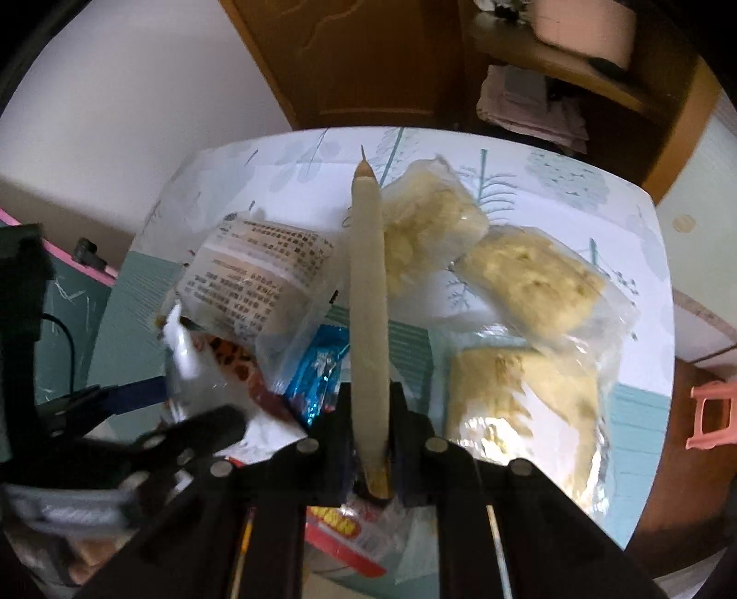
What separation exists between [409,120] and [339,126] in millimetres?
351

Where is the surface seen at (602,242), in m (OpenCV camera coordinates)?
(0.187, -0.060, 0.162)

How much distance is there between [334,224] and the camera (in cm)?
22.0

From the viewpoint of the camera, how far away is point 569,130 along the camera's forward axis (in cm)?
41.4

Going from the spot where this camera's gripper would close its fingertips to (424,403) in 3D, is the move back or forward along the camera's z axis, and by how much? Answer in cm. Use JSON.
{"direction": "forward", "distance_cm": 3.3}

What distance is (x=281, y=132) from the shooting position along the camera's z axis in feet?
3.681

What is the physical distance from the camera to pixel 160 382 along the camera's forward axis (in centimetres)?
14.3

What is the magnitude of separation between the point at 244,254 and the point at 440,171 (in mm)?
132

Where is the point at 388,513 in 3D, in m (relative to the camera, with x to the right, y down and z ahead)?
(0.010, 0.106, 0.126)

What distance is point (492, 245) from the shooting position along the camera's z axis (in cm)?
15.2

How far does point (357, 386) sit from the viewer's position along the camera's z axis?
91 millimetres

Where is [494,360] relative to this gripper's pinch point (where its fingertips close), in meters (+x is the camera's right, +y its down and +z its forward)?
(0.062, -0.015, 0.003)

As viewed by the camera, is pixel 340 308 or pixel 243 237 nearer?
pixel 243 237

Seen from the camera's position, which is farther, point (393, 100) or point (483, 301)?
point (393, 100)

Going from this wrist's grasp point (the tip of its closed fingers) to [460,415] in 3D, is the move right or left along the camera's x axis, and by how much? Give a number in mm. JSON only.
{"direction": "right", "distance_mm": 44}

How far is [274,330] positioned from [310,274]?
3.7 centimetres

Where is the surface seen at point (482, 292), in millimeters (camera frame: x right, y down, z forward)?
(70, -16, 164)

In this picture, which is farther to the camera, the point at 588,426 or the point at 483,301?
the point at 483,301

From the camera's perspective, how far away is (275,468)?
0.068 metres

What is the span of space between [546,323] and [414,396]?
0.088 meters

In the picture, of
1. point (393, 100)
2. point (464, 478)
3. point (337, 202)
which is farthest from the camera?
point (393, 100)

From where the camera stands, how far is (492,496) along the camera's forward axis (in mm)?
59

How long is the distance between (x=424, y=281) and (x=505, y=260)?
0.193 ft

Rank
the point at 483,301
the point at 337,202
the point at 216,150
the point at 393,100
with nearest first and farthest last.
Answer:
1. the point at 483,301
2. the point at 337,202
3. the point at 216,150
4. the point at 393,100

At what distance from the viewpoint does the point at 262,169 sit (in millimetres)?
273

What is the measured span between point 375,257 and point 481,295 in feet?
0.327

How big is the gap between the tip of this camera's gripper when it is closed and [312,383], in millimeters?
44
